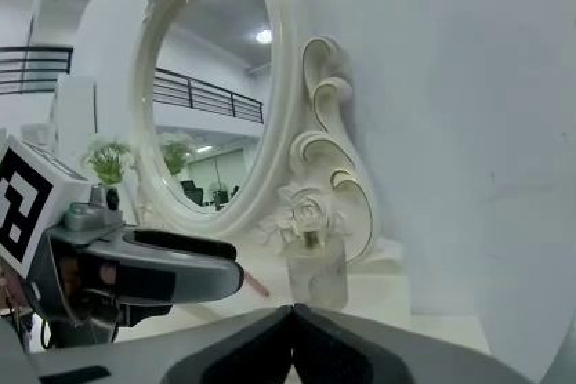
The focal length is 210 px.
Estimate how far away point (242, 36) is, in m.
0.338
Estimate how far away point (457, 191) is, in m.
0.236
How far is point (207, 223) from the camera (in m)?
0.397
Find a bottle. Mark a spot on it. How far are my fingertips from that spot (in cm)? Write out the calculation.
Where the fingertips would meet: pixel (284, 299), depth ≈ 10.7 cm
Bottle: pixel (317, 254), depth ≈ 20.5 cm
Forward = object depth - fingertip depth = 20.5 - 10.7 = 9.8 cm
Right of the fingertips ≈ 2.7 cm
Down from the fingertips ≈ 0.1 cm
Total distance = √(forward² + right² + down²) = √(9.8² + 2.7² + 0.1²) = 10.2 cm
